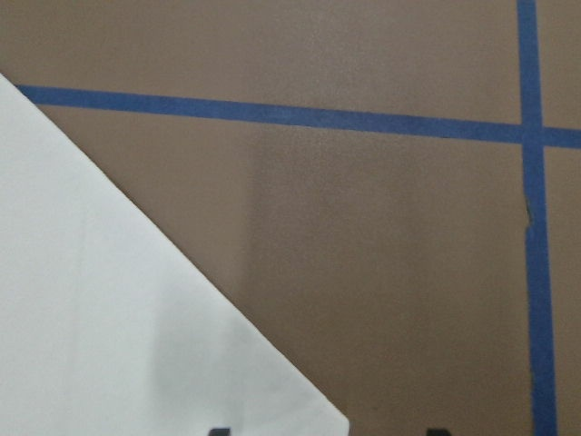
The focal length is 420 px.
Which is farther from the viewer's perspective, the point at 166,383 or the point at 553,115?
the point at 553,115

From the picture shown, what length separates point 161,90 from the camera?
0.693 ft

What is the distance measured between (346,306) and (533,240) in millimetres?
88

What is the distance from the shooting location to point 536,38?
0.696ft

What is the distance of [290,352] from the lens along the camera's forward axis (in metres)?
0.177

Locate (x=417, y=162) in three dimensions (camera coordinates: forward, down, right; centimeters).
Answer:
(19.7, -2.6, 5.9)

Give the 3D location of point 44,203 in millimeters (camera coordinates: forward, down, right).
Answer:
(197, -6, -116)

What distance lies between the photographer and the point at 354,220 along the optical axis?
0.191 metres

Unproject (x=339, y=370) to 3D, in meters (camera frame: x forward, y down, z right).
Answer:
(0.174, 0.064, 0.020)

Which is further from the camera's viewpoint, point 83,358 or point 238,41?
point 238,41

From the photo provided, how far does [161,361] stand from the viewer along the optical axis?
177 millimetres

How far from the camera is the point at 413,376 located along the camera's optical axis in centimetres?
17.3

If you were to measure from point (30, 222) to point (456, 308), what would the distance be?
0.196m

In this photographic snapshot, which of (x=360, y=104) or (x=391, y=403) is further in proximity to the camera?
(x=360, y=104)

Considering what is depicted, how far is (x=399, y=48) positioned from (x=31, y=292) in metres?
0.210

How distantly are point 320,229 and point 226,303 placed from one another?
0.173ft

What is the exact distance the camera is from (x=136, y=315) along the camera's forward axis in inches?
7.17

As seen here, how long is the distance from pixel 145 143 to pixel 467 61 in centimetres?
16.4

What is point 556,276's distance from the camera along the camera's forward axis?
7.15 inches

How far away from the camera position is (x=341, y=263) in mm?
186

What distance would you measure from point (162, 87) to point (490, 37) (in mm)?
168
